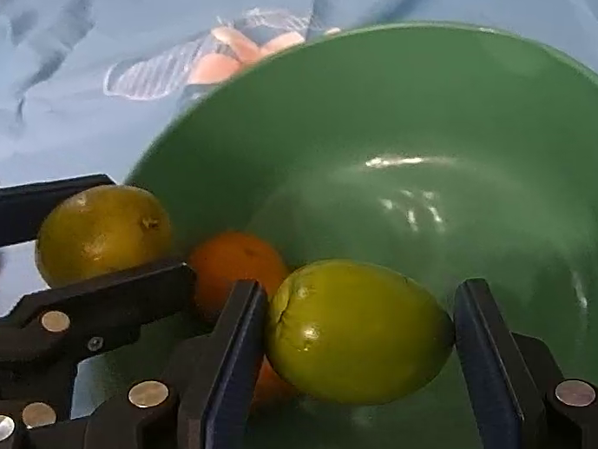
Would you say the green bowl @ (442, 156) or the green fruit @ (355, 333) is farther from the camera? the green bowl
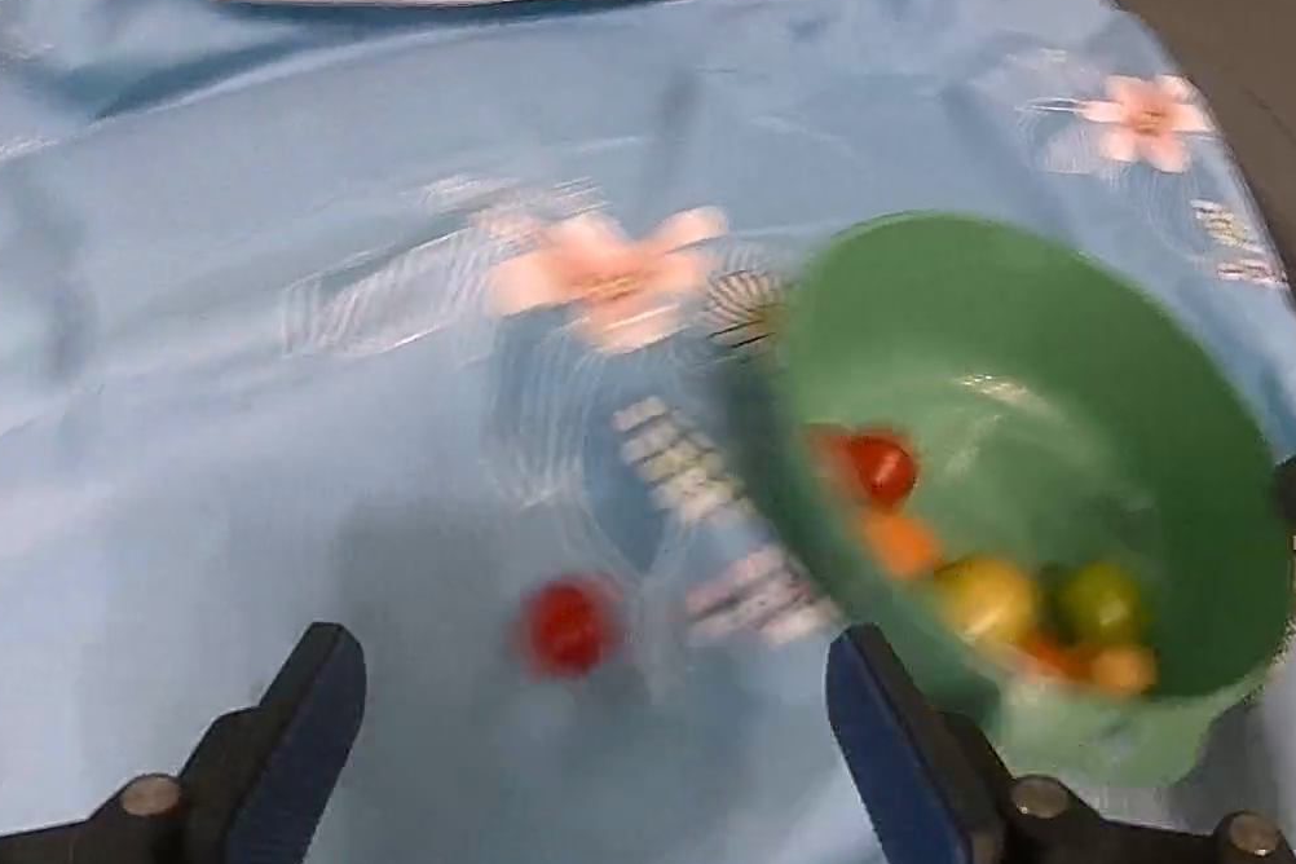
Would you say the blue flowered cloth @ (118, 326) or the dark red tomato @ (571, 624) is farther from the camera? the blue flowered cloth
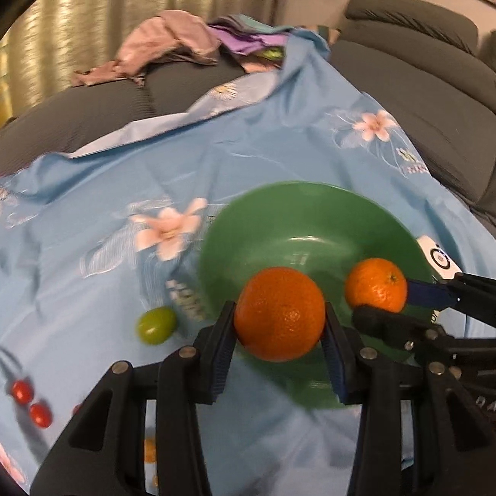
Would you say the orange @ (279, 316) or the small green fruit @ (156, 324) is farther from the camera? the small green fruit
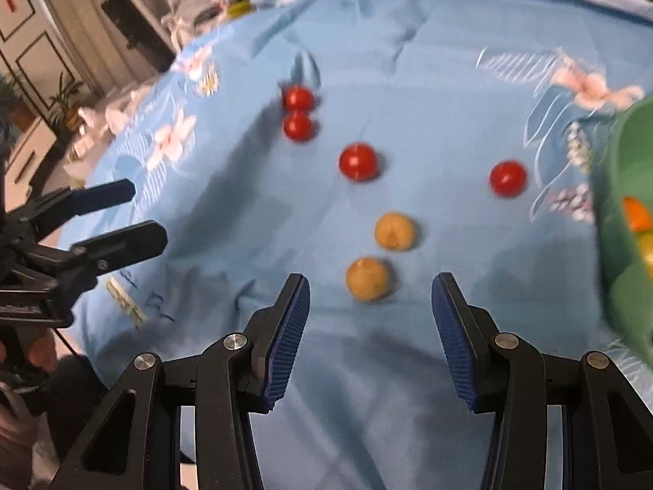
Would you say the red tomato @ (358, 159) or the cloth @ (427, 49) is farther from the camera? the cloth
